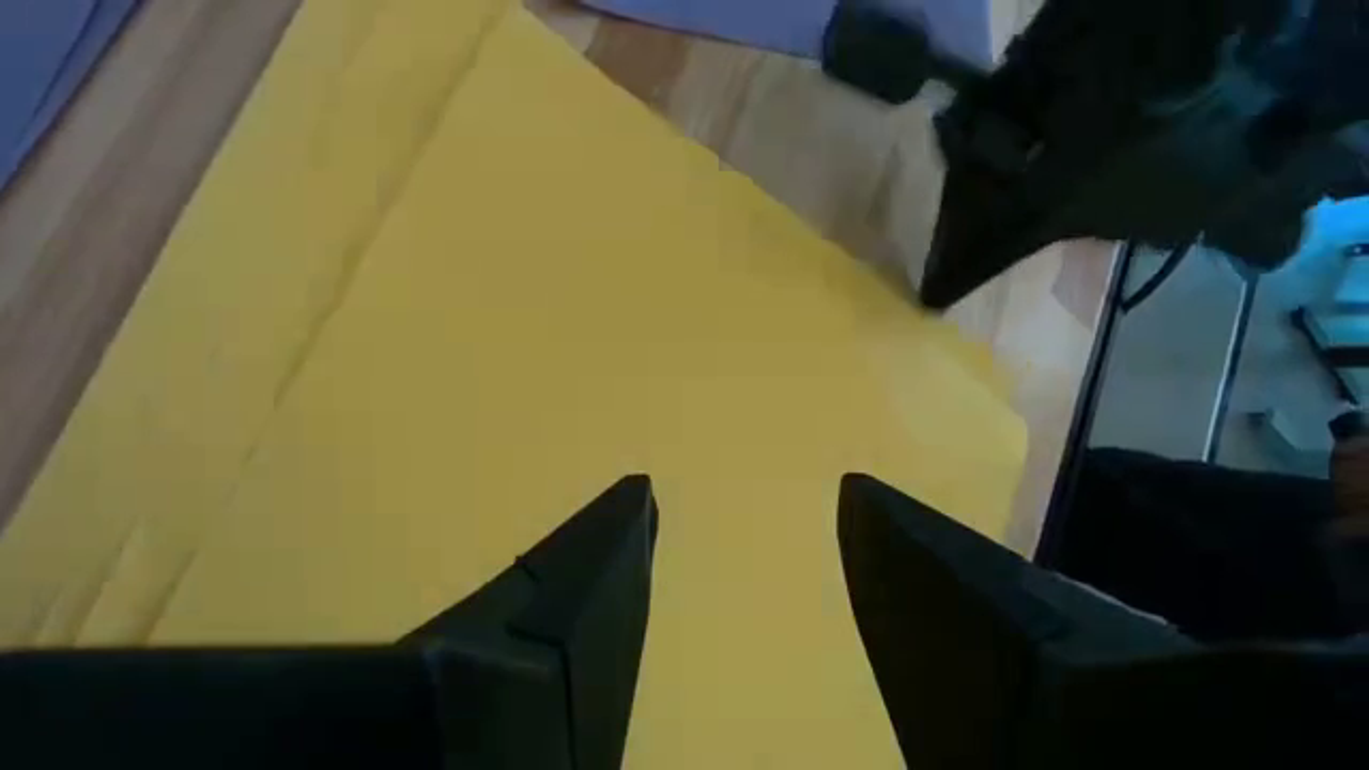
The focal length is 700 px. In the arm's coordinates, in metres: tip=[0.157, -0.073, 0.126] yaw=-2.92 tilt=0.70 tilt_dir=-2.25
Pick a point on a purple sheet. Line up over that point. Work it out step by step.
Purple sheet: pixel (792, 35)
Where the gripper would land: (512, 478)
Offset right in the picture ≈ 0.106 m
Offset up in the picture ≈ 0.168 m
Picture right, in the arm's axes = (cos(yaw), sin(yaw)) = (cos(-2.92), sin(-2.92)) = (-0.976, -0.220)
Picture up, in the arm's axes = (-sin(yaw), cos(yaw)) = (0.220, -0.976)
Move = offset right * picture right + offset up * picture up = 0.106 * (-0.976, -0.220) + 0.168 * (0.220, -0.976) = (-0.066, -0.187) m
Target = tip + move = (0.157, -0.073) + (-0.066, -0.187) = (0.091, -0.260) m
Length of the move = sqrt((-0.066)^2 + (-0.187)^2) = 0.198 m
Already lined up (within 0.02 m)? 0.198 >= 0.02, so no
